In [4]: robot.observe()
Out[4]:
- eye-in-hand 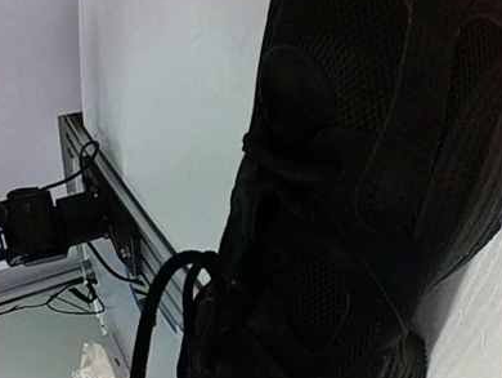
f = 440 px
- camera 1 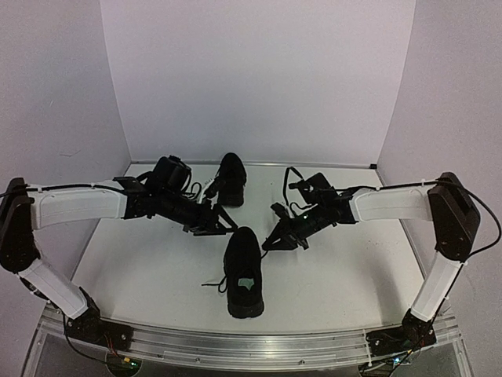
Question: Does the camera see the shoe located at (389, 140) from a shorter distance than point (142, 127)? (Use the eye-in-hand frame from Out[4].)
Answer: yes

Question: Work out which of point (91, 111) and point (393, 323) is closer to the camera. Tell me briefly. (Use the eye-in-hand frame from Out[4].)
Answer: Point (393, 323), by the look of it.

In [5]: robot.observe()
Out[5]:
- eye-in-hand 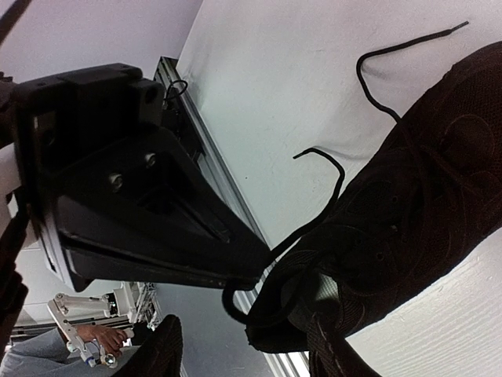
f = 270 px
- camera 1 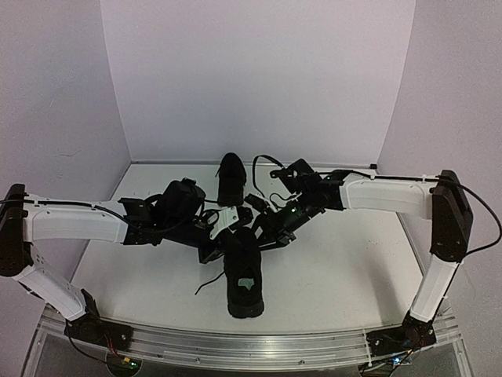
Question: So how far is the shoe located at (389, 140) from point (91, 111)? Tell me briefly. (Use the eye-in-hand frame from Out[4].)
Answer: Best guess: 552 mm.

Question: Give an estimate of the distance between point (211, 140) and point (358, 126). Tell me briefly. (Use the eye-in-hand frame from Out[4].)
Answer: 213 mm

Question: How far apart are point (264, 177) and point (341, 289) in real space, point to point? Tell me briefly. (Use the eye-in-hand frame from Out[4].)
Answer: roughly 40 mm

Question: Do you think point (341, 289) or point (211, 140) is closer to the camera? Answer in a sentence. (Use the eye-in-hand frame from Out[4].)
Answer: The closer one is point (341, 289).

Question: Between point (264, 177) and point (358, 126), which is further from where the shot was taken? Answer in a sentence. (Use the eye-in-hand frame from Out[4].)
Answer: Point (264, 177) is further.

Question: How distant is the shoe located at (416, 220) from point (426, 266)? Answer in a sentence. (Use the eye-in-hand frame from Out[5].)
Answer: The distance is about 26 mm.

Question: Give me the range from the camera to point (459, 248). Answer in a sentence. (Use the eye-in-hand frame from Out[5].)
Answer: It's roughly 108 mm from the lens.

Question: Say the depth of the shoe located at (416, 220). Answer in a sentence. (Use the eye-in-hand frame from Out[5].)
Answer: It's 115 mm away.

